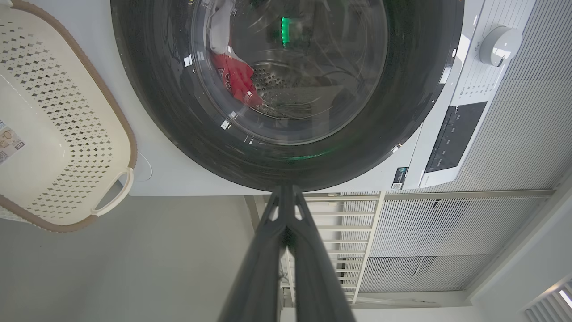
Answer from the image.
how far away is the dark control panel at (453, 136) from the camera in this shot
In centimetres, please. 41.9 cm
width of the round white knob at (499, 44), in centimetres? 5.1 cm
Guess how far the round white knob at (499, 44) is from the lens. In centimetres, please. 31.2 cm
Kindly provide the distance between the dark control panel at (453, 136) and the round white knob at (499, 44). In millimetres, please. 164 mm
